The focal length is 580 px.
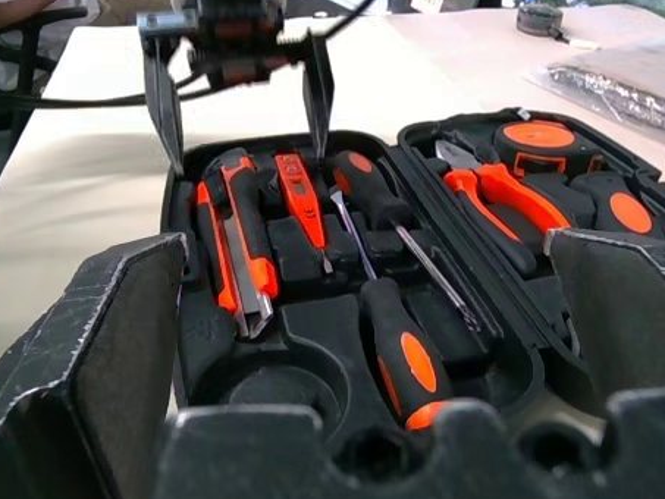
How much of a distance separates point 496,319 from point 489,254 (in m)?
0.041

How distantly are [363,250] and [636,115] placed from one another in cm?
30.8

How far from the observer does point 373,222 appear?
0.317 meters

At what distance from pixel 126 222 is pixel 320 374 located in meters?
0.183

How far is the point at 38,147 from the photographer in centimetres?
42.9

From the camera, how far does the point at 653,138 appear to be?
1.497ft

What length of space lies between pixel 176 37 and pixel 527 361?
22.3 cm

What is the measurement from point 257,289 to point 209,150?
0.461ft

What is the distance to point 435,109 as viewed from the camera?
50.5 centimetres

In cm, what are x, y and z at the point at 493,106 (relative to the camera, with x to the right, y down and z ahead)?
(14.3, -12.8, 51.4)

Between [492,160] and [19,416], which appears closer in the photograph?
[19,416]

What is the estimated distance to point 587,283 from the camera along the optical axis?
8.8 centimetres

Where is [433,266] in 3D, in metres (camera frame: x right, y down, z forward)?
(0.049, 0.008, 0.283)

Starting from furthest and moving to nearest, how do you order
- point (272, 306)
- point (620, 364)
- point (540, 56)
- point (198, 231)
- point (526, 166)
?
point (540, 56)
point (526, 166)
point (198, 231)
point (272, 306)
point (620, 364)

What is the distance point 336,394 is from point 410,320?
0.049 metres

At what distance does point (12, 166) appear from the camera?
40.5 cm

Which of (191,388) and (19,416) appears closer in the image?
(19,416)

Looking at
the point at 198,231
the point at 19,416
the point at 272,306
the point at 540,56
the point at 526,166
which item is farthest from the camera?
the point at 540,56

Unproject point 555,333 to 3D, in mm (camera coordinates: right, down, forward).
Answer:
(93, 35, 243)

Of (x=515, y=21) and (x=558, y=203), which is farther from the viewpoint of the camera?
(x=515, y=21)

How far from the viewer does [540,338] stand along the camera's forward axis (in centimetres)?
24.0

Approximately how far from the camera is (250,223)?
305 mm

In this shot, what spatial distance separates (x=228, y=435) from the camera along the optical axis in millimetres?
48
